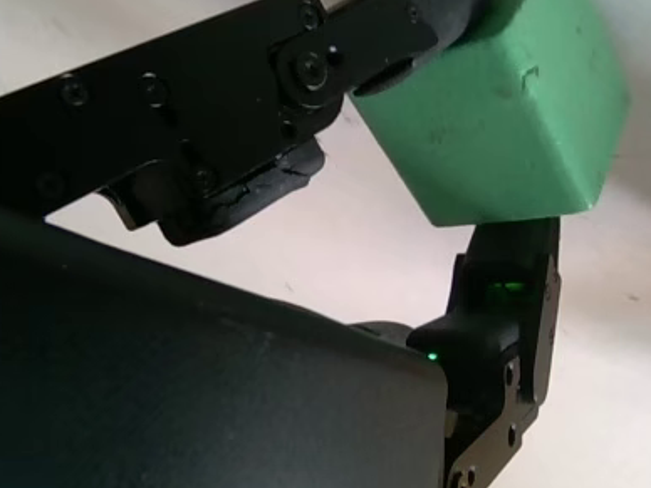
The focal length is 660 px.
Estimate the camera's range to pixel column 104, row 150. Approx. 8.1 cm
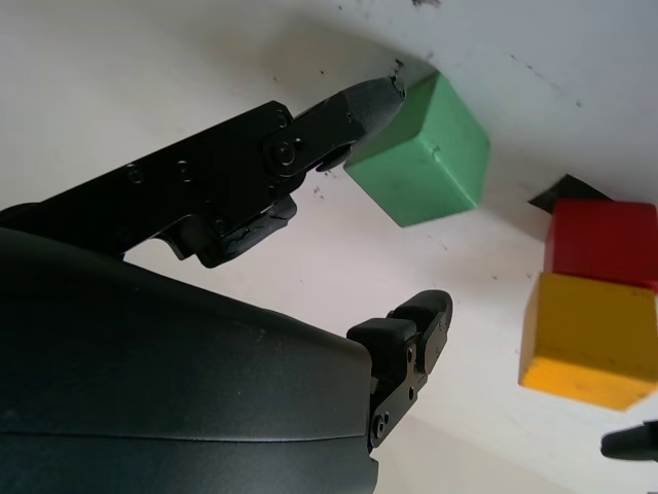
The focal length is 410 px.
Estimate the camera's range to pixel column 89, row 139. Approx. 34.6 cm
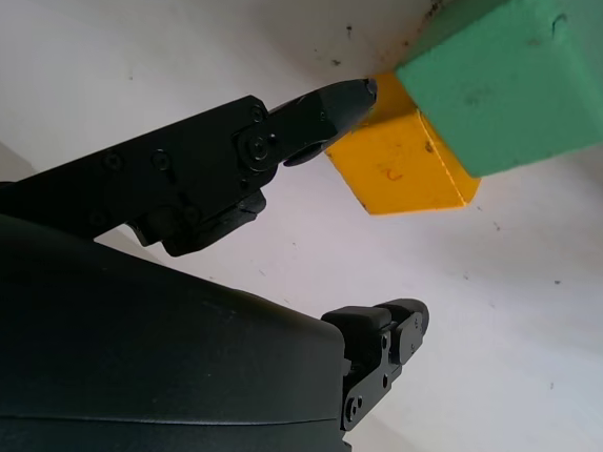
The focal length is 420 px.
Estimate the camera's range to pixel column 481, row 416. Approx. 42.2 cm
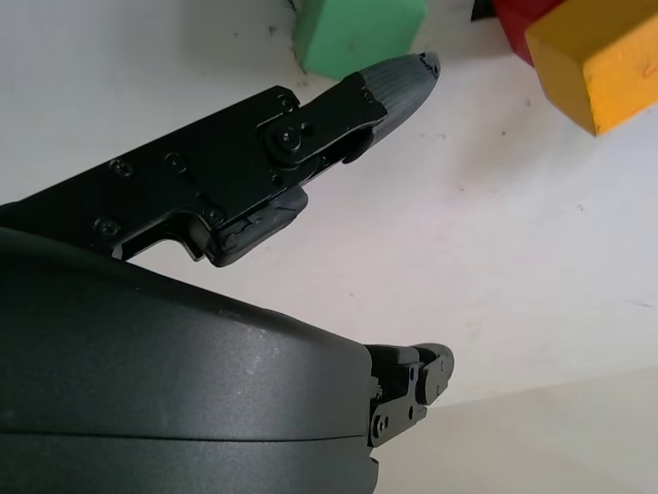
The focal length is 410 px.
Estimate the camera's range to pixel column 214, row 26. Approx. 21.9 cm
